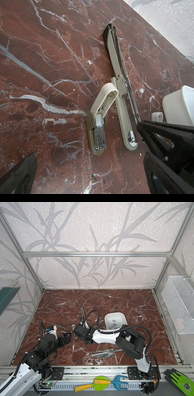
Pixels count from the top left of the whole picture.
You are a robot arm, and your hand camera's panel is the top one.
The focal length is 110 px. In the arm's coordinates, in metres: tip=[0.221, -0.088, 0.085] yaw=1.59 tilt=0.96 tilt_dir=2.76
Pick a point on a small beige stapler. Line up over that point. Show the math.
Small beige stapler: at (97, 127)
Where the gripper would land: (60, 153)
Gap right in the picture ≈ 0.051 m
Gap up in the picture ≈ 0.036 m
Picture right, in the arm's axes = (cos(yaw), sin(yaw)) = (cos(1.59), sin(1.59)) = (-0.019, 1.000)
Picture up, in the arm's axes = (-sin(yaw), cos(yaw)) = (-1.000, -0.019)
Move = gap right · picture right + gap up · picture up = 0.051 · (-0.019, 1.000) + 0.036 · (-1.000, -0.019) = (-0.037, 0.050) m
New position = tip + move = (0.221, -0.088) + (-0.037, 0.050) = (0.184, -0.038) m
Distance to move = √((-0.037)² + 0.050²) = 0.062 m
Already lined up (within 0.02 m)? 0.062 ≥ 0.02, so no
